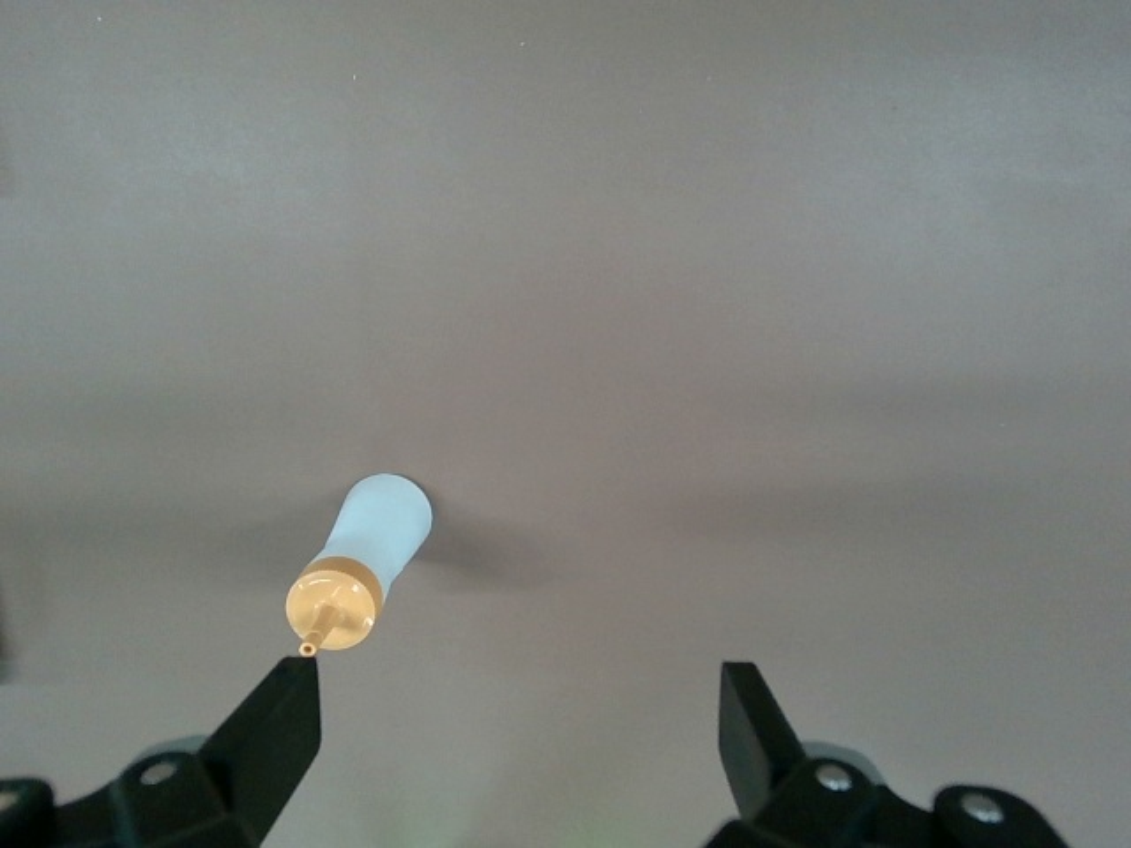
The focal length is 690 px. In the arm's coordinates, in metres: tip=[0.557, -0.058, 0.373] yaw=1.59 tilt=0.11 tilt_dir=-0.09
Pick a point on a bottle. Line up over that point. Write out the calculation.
Bottle: at (336, 601)
Where the gripper would land: (556, 394)
Gap right in the image ≈ -0.127 m
Gap up in the image ≈ -0.094 m
Image right, in the arm's axes = (cos(yaw), sin(yaw)) = (cos(1.59), sin(1.59)) = (-0.019, 1.000)
Image up, in the arm's axes = (-sin(yaw), cos(yaw)) = (-1.000, -0.019)
Move = gap right · image right + gap up · image up = -0.127 · (-0.019, 1.000) + (-0.094) · (-1.000, -0.019) = (0.096, -0.125) m
Target = tip + move = (0.557, -0.058) + (0.096, -0.125) = (0.653, -0.183) m
Distance to move = √(0.096² + (-0.125)²) = 0.158 m
Already lined up (within 0.02 m)? 0.158 ≥ 0.02, so no
